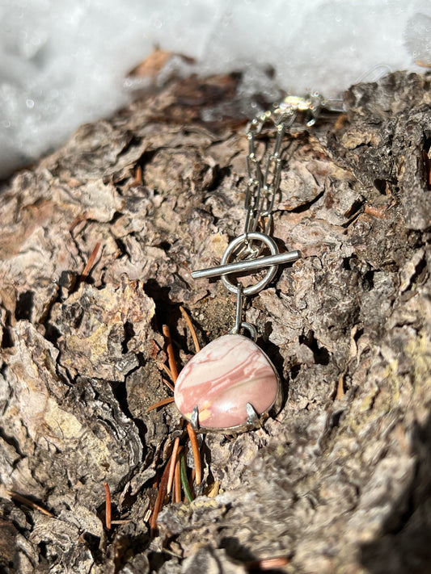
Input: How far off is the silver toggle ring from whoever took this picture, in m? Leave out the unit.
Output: 0.156
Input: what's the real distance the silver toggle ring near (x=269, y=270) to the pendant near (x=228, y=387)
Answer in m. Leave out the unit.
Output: 0.028
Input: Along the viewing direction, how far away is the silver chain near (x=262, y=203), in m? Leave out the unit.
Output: 0.163
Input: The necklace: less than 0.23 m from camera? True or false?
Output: True
